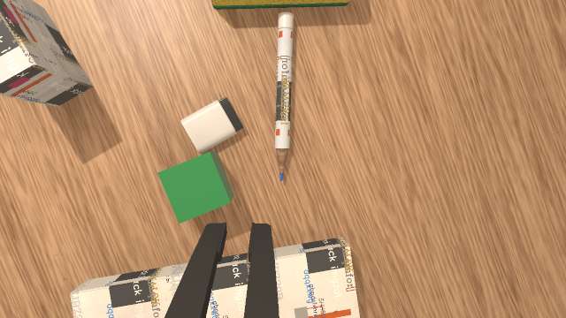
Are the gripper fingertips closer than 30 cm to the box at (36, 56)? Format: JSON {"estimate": true}
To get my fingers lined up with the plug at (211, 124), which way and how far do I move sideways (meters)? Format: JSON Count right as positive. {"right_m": -0.037}
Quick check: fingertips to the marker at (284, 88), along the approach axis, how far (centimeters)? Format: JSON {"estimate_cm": 15.4}
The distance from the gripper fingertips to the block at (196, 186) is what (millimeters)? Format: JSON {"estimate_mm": 115}
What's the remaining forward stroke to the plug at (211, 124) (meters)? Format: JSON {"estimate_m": 0.138}
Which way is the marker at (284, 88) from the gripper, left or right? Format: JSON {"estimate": "right"}
